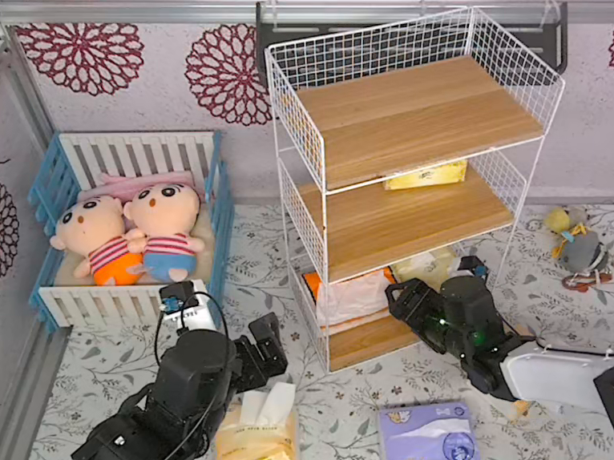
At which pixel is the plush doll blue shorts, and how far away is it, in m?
(167, 216), 1.009 m
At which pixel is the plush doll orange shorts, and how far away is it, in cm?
(95, 230), 102.0 cm
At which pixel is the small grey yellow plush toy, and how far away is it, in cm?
(579, 251), 108.6 cm
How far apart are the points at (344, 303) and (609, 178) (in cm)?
67.5
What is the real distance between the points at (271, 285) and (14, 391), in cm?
47.6
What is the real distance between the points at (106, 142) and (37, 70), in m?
0.17
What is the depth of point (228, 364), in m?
0.55
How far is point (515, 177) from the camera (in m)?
0.84
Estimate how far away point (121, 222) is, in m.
1.04
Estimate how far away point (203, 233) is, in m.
1.05
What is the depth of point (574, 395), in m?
0.62
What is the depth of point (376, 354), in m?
1.01
